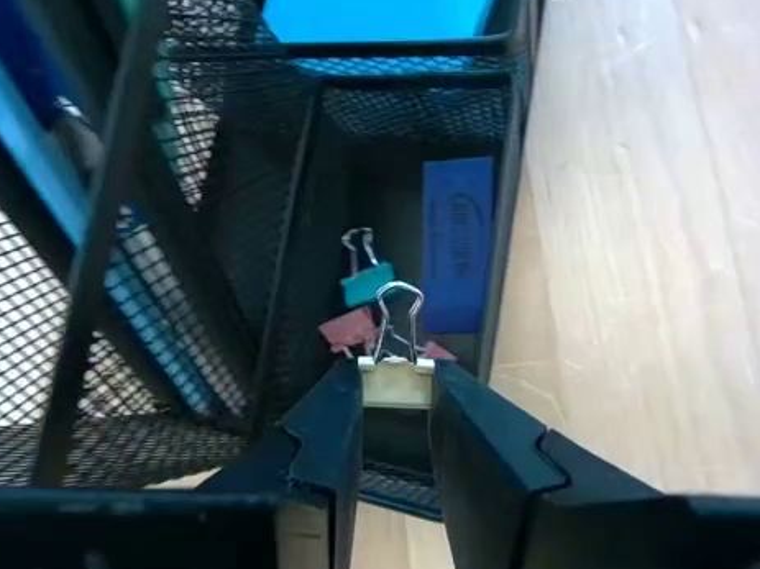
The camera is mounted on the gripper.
the blue eraser span across - 0.020 m
the blue eraser span - 0.052 m
nearer to lens (the pink clip at <343, 330> / the small binder clip at <396, 377>) - the small binder clip
the blue eraser z-depth - 0.159 m
Euclidean the teal clip at <368, 281>–the pink clip at <343, 330> - 0.017 m
